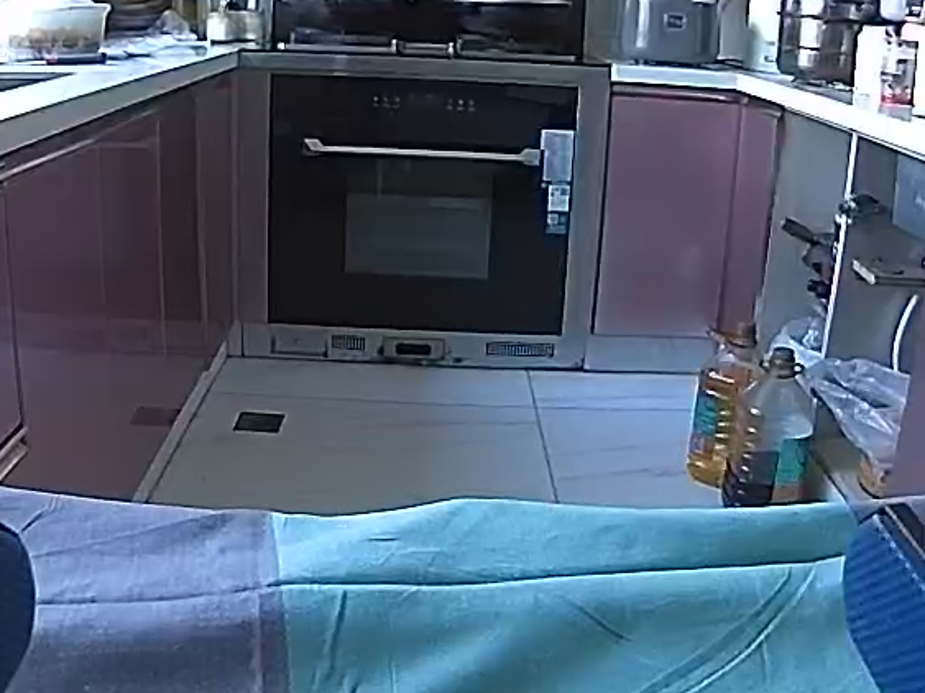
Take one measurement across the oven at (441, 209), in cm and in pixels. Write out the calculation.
Actual size ~ 85.7 cm
Opposite edges: (247, 202), (600, 216)
Size in pixels = sqrt((600 - 247)**2 + (216 - 202)**2) = 353 px
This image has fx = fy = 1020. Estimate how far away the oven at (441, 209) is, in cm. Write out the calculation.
Depth = focal length * actual size / size in pixels = 1020 * 85.7 / 353 = 247.6 cm
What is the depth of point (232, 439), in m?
2.067
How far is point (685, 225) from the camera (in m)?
2.456
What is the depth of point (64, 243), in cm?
126.7
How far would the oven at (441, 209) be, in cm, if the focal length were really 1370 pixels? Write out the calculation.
Depth = focal length * actual size / size in pixels = 1370 * 85.7 / 353 = 332.6 cm
